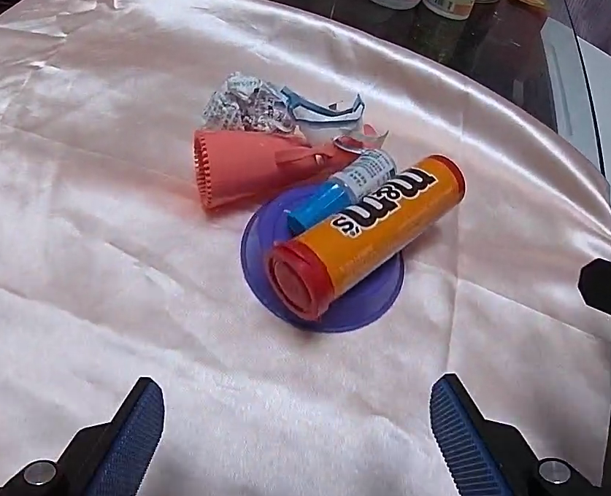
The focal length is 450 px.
What's the camera depth reading for the pink cloth at [8, 308]? -> Relative to the camera, the pink cloth at [8, 308] sits at a depth of 16.9 cm.
How far are the spot at pixel [349, 23] and the spot at pixel [169, 41] from each other? -> A straight line from the spot at pixel [349, 23] to the spot at pixel [169, 41] would be 15.2 cm long.
What distance is the spot at pixel [362, 64] from the camera at? -> The spot at pixel [362, 64] appears at a camera distance of 27.9 cm.
Quick sanity check: the spot at pixel [349, 23] more than 60 cm out from the camera? Return a boolean. -> false
Estimate the camera's range to the spot at pixel [114, 231]. -> The z-distance from the camera to the spot at pixel [114, 231] is 19.9 cm.
